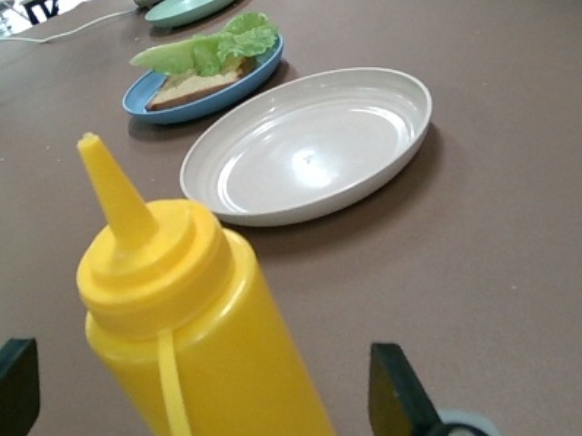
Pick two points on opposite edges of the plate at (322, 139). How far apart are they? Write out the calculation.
Real span ≈ 18.9 cm
Edge pixels: (185, 194), (430, 102)
Span in pixels = sqrt((430 - 185)^2 + (194 - 102)^2) = 262 px
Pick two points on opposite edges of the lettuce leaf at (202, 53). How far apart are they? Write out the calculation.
Real span ≈ 14.8 cm
Edge pixels: (155, 71), (276, 26)
Span in pixels = sqrt((276 - 155)^2 + (71 - 26)^2) = 129 px
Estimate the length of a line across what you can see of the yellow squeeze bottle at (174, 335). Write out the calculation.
Real span ≈ 4.3 cm
Edge pixels: (107, 366), (270, 292)
Span in pixels = sqrt((270 - 107)^2 + (366 - 292)^2) = 179 px
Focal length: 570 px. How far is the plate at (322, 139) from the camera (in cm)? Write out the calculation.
Distance = focal length * real span / span in pixels = 570 * 18.9 / 262 = 41.1 cm
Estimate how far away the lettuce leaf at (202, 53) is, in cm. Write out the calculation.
Distance = focal length * real span / span in pixels = 570 * 14.8 / 129 = 65.4 cm
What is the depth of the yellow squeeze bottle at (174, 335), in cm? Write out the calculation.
Distance = focal length * real span / span in pixels = 570 * 4.3 / 179 = 13.7 cm
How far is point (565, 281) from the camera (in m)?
0.266
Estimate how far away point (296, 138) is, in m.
0.470
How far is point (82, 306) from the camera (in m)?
0.392
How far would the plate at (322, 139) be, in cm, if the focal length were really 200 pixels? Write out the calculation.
Distance = focal length * real span / span in pixels = 200 * 18.9 / 262 = 14.4 cm
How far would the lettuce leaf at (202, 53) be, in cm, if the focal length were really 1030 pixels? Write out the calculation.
Distance = focal length * real span / span in pixels = 1030 * 14.8 / 129 = 118.2 cm
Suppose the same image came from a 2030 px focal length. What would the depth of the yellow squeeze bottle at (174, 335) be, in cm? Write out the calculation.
Distance = focal length * real span / span in pixels = 2030 * 4.3 / 179 = 48.8 cm
